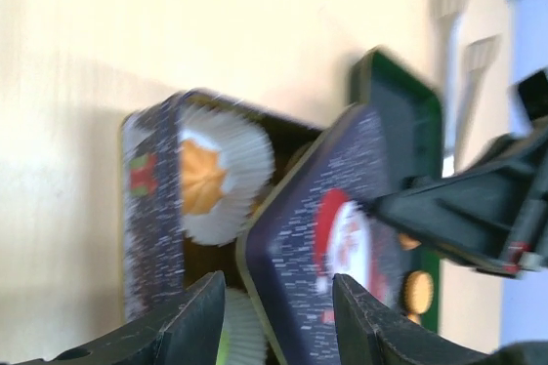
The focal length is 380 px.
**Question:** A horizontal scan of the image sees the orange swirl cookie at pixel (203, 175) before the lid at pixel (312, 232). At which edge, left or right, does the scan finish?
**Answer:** right

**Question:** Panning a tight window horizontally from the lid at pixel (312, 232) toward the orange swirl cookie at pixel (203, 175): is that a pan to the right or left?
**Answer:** left

